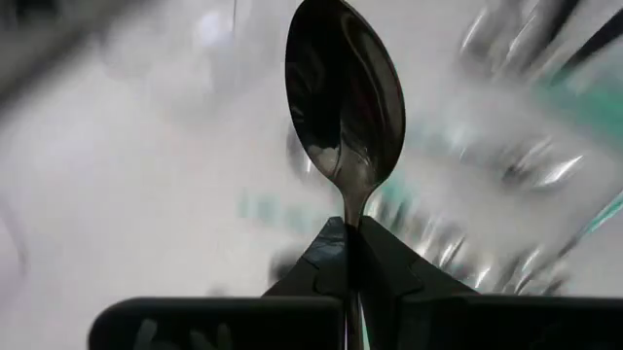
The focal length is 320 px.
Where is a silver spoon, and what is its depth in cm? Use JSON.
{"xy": [343, 84], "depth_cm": 8.9}
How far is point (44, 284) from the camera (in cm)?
31.2
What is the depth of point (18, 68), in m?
0.417
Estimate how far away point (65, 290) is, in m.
0.305
